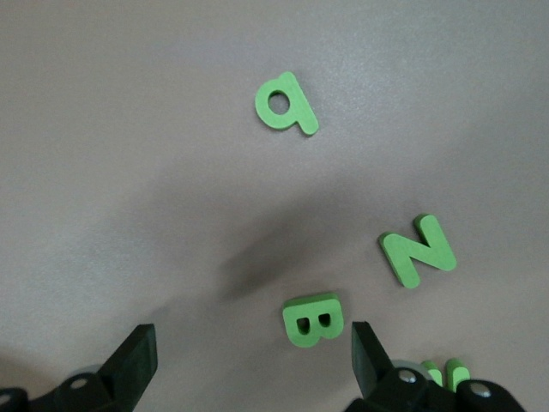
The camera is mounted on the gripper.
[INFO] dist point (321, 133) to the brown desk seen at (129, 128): 9.9 cm
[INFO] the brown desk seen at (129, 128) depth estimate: 17.2 cm
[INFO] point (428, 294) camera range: 17.9 cm
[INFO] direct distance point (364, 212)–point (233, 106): 8.7 cm
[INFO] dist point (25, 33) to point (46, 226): 9.9 cm
